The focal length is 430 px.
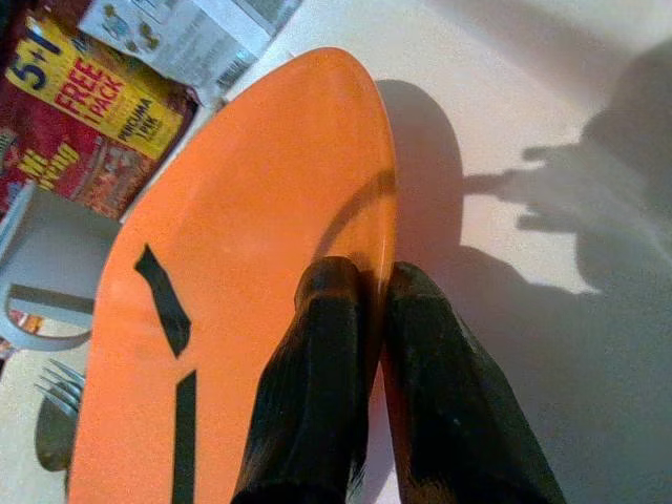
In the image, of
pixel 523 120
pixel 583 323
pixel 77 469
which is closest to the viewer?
pixel 583 323

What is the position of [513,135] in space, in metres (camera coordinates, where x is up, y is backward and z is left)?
(0.032, -0.124, -0.053)

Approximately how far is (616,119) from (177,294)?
19.3cm

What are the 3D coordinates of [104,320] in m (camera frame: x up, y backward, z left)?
(-0.044, -0.246, 0.134)

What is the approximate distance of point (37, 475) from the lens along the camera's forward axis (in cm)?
29.4

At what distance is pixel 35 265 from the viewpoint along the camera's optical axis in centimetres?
23.3

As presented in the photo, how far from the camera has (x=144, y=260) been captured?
24.4 cm

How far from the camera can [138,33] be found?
0.27 m

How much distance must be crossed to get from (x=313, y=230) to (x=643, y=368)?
0.09 meters

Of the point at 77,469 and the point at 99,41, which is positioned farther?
the point at 99,41

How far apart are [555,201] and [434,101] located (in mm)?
59

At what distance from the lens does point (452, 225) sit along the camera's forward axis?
0.13 meters

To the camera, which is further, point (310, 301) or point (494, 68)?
point (494, 68)

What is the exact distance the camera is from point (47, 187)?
13.71 inches

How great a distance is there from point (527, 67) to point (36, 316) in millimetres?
294

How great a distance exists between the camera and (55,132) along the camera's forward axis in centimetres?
32.1

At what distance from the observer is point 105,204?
37.0 centimetres

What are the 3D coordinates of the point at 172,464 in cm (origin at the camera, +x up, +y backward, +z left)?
(-8.3, -16.0, 6.1)

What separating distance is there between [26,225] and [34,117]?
0.399ft

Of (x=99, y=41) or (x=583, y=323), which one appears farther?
(x=99, y=41)

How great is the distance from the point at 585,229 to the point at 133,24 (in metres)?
0.28

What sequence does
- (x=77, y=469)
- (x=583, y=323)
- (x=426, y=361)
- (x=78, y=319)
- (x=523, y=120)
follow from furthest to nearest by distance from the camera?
(x=78, y=319) > (x=77, y=469) > (x=523, y=120) > (x=583, y=323) > (x=426, y=361)

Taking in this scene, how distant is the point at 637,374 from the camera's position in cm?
8.5
